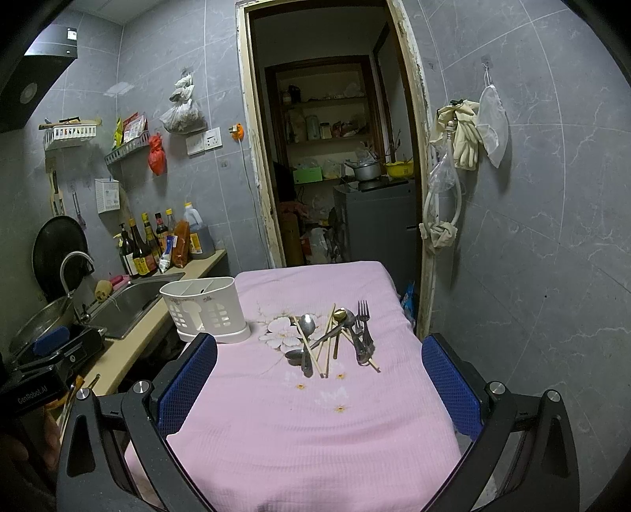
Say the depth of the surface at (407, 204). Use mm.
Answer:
1353 mm
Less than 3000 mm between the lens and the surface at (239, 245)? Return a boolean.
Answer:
true
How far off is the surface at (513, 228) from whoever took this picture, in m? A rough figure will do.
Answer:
0.57 m
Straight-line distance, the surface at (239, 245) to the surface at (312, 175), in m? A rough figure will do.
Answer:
1.23 m
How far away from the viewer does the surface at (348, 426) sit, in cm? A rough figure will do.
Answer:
27 cm
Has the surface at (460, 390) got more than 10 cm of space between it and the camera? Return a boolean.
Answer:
false
